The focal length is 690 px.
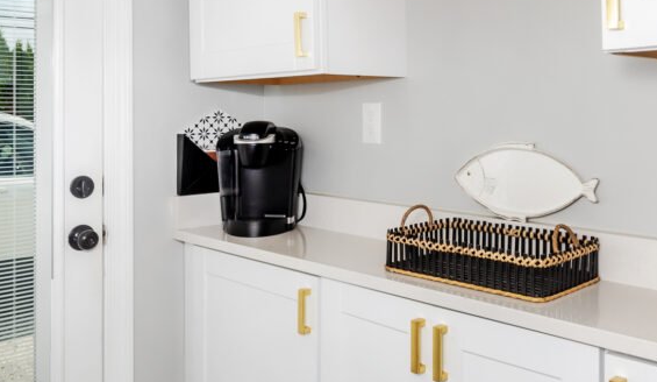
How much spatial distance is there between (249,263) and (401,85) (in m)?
0.67

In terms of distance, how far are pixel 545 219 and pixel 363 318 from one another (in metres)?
0.51

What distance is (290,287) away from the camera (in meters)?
1.86

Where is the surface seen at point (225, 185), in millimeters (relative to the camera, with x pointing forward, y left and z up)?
(2238, 305, 22)

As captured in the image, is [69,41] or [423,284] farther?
[69,41]

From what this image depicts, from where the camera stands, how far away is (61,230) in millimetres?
2196

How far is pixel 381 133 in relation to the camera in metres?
2.10

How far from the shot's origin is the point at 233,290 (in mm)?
2113

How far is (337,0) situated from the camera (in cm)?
184

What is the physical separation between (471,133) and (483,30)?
28cm

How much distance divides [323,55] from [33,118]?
0.87 meters

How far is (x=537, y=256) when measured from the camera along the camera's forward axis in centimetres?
141

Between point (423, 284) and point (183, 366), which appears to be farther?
point (183, 366)

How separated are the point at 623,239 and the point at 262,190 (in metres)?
1.12

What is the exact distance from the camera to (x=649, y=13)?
1131mm

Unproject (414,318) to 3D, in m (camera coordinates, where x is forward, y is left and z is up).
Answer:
(1.50, -0.19, -0.27)

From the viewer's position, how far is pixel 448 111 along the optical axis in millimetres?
1885

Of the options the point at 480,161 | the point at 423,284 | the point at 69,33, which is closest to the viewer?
the point at 423,284

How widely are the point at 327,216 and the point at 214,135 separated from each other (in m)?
0.49

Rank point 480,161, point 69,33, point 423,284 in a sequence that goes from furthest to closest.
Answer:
1. point 69,33
2. point 480,161
3. point 423,284

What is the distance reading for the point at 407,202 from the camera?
2.03m

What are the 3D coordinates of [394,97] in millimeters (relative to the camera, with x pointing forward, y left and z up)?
(2047, -206, 283)

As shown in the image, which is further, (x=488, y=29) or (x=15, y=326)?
(x=15, y=326)
